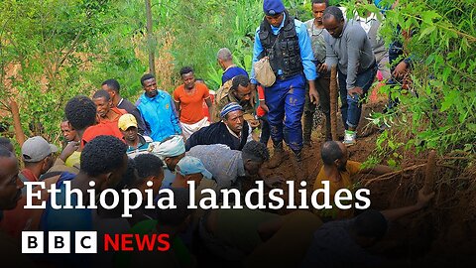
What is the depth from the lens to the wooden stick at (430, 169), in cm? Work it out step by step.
Edges: (433, 150), (428, 194)
Actual span across the view ≈ 29.7 cm
Span in pixels = √((433 - 428)² + (194 - 150)²) = 44 px
Focal length ≈ 730 px
Depth = focal length × actual span / span in pixels = 730 × 29.7 / 44 = 492.8 cm
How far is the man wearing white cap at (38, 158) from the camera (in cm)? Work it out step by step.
Edges: (37, 135), (37, 180)
Actual span across the view ≈ 33.3 cm
Span in pixels = 180 - 135 = 45 px
Depth = focal length × actual span / span in pixels = 730 × 33.3 / 45 = 540.2 cm
